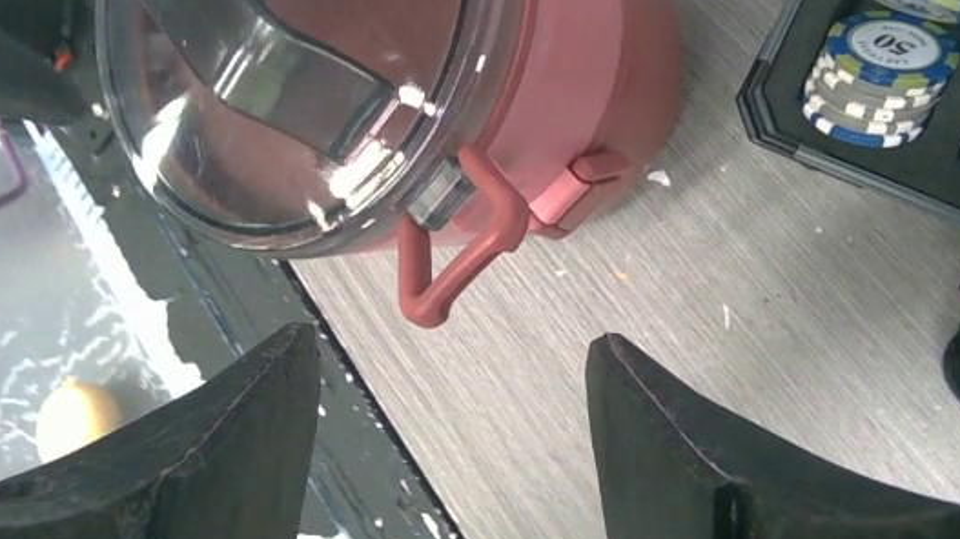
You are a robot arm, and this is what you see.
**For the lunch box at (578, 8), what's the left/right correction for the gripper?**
right by 1.3in

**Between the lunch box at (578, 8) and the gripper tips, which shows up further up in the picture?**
the lunch box at (578, 8)

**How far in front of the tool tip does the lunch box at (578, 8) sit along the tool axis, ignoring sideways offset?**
roughly 4.1in

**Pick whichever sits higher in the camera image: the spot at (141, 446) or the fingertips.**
the fingertips

